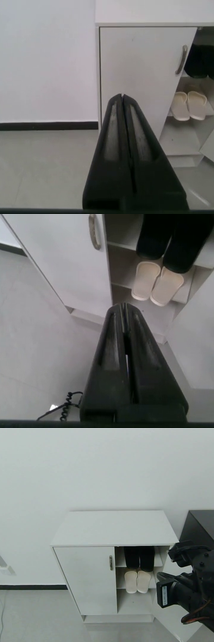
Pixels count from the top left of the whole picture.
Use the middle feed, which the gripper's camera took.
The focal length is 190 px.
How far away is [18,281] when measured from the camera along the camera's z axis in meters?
1.27

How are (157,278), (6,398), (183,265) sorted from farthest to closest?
(6,398), (157,278), (183,265)

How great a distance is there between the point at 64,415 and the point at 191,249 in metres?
0.97

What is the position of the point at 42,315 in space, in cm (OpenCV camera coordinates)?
(-39.9, -3.3, 119.1)

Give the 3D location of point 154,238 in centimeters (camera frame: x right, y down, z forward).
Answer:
(13.8, -24.3, 55.7)

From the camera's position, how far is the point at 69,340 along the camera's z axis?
1.13 metres

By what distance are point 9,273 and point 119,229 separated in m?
0.96

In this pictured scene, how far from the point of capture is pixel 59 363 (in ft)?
3.60

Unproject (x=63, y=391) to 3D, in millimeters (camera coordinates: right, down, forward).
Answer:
(-244, 387, 1060)

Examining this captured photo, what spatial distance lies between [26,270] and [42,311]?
0.31 metres

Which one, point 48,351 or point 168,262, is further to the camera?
point 48,351

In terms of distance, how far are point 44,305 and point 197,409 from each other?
3.431 ft

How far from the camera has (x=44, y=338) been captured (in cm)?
114.8

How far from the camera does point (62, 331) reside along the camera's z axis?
1.15 meters

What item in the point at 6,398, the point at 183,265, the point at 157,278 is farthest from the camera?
the point at 6,398

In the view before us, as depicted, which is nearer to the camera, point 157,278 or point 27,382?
point 157,278

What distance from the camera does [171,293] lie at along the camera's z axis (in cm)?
72.8

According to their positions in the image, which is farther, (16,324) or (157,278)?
(16,324)

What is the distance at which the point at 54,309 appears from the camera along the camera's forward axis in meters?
1.19

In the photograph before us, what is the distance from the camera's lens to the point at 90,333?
1.12 metres

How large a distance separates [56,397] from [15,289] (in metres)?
0.73

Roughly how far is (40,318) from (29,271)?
0.33m

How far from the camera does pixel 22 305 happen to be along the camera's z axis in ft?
4.02
